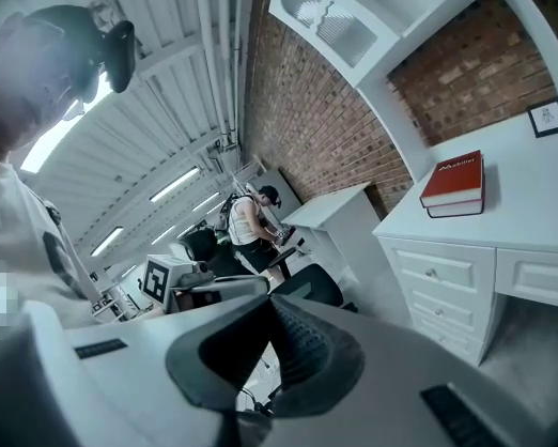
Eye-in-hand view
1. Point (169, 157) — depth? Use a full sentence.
Along the camera's viewing axis, point (169, 157) is 7.9 ft out.
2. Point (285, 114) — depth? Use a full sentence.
The z-distance from the camera to point (285, 114) is 4.9 ft.
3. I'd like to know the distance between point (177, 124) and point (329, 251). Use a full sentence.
The Euclidean distance from point (177, 124) to point (329, 251) measures 8.6 ft.
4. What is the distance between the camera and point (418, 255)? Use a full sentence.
The estimated depth of point (418, 255) from the camera is 1.3 ft.
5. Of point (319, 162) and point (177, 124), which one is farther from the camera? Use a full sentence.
Out of point (177, 124) and point (319, 162), the one further from the camera is point (177, 124).
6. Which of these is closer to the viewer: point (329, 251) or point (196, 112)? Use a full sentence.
Comparing point (329, 251) and point (196, 112), the smaller distance from the camera belongs to point (329, 251).
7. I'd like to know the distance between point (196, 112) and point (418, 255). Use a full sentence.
The estimated distance from point (418, 255) to point (196, 112) is 9.3 ft.
